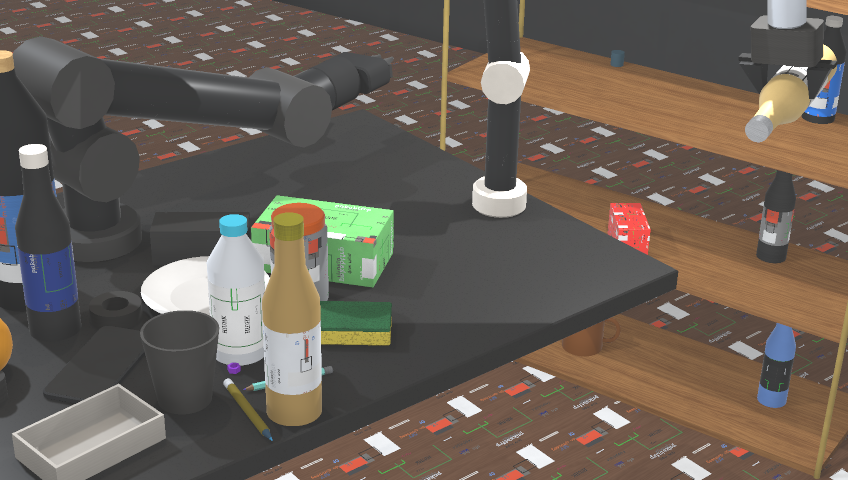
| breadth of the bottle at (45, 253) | 0.06 metres |
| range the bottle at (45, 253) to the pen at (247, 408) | 0.30 metres |
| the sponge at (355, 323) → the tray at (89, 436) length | 0.33 metres |
